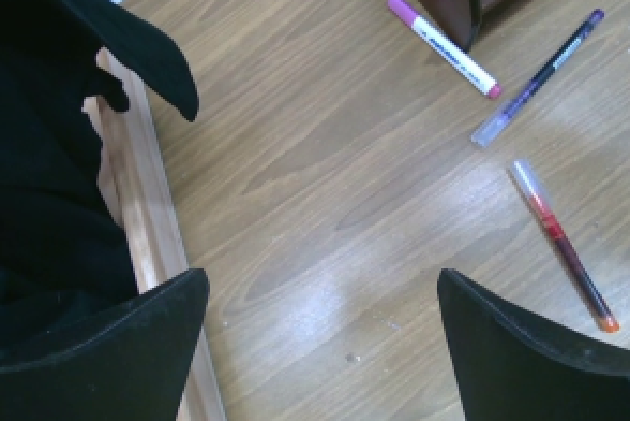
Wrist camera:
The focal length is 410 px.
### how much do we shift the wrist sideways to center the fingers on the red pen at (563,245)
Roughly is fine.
right: 17 cm

